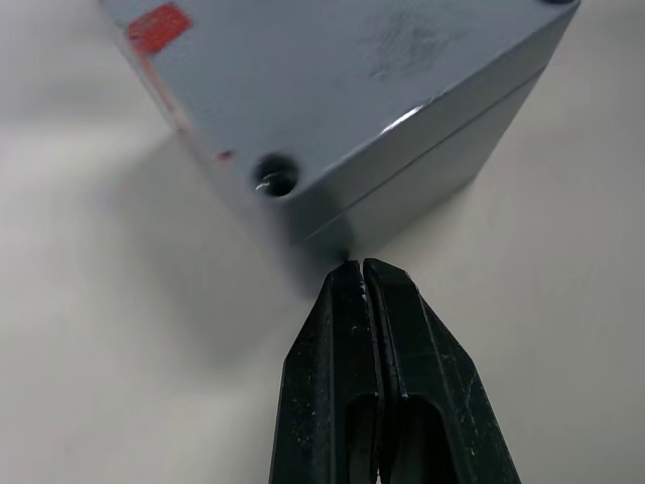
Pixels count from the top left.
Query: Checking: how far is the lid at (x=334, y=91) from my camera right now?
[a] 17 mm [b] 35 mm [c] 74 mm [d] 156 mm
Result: c
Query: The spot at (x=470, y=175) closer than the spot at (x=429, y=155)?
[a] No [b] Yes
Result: a
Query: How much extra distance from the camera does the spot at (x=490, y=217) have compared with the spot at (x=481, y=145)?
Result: 22 mm
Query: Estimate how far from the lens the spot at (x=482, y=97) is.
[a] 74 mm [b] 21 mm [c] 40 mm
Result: a
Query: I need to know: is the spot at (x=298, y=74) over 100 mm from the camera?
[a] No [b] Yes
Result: a
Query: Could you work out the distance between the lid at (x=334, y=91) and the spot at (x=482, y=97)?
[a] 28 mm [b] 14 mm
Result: a
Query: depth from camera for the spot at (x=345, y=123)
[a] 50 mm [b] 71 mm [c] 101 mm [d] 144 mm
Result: b
